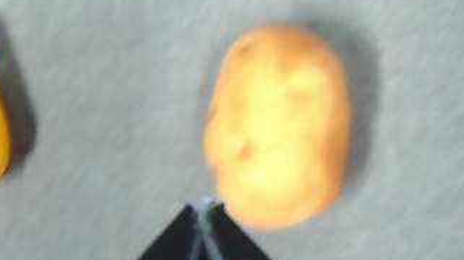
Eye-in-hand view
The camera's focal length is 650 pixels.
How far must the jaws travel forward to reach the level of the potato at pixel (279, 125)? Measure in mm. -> 126 mm
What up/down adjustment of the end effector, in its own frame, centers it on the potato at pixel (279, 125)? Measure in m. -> 0.035 m down
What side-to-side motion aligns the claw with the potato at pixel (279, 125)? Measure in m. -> 0.029 m to the right
